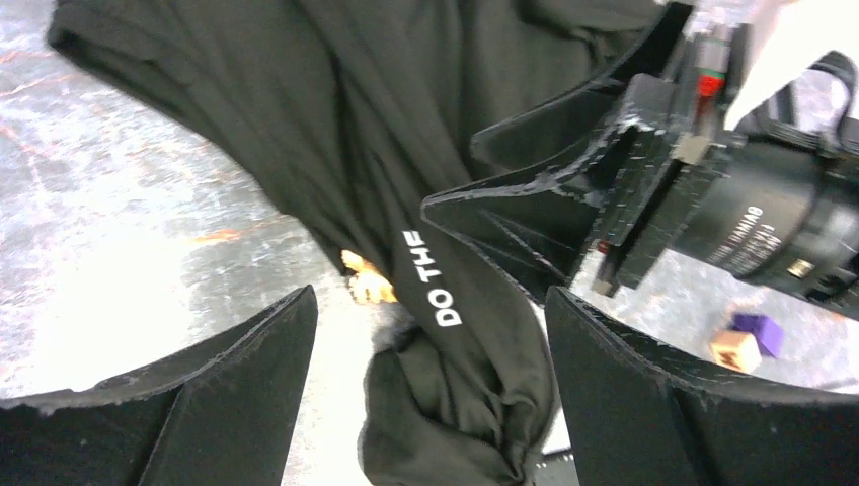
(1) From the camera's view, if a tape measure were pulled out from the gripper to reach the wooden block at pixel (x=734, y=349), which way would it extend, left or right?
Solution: right
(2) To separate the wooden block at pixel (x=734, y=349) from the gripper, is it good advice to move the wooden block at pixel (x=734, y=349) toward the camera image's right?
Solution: yes
